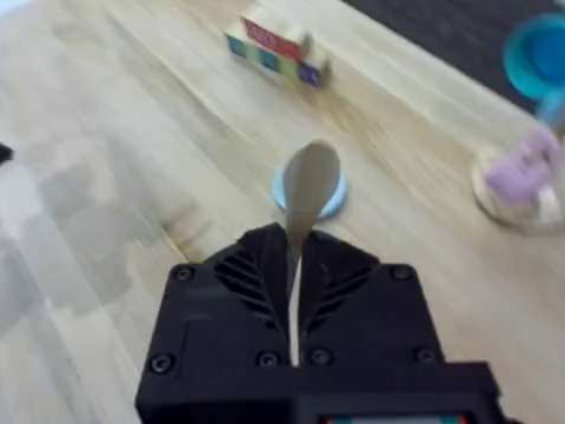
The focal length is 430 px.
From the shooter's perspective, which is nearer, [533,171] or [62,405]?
[533,171]

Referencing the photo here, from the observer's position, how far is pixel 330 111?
534mm

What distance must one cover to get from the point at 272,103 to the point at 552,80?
0.32 m

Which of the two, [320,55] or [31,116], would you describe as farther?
[31,116]

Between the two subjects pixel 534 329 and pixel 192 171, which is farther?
pixel 192 171

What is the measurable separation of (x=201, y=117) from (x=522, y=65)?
0.36m

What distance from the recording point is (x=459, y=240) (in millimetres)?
427

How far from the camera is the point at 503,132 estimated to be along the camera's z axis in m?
0.49

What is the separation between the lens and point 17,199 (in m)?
0.52

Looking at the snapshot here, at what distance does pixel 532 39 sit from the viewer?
1.072 ft

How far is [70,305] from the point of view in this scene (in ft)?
1.44

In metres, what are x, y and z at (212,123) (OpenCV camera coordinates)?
(-0.089, -0.113, 0.546)

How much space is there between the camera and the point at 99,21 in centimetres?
68.7

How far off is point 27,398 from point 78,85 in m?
0.42

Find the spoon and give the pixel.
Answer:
(311, 178)

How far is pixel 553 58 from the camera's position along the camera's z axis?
0.32 metres

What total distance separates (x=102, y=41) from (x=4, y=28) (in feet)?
0.63

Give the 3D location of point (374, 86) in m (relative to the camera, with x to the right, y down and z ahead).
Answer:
(0.118, -0.161, 0.547)
